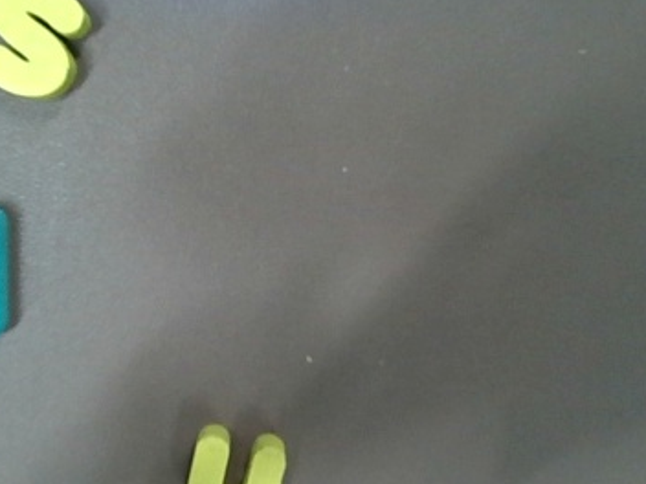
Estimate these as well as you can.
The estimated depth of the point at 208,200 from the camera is 170 millimeters.
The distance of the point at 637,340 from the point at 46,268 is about 152 millimeters.
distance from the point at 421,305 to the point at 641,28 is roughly 85 millimeters
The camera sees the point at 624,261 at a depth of 185 millimeters.
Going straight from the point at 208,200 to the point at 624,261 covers 107 millimeters.
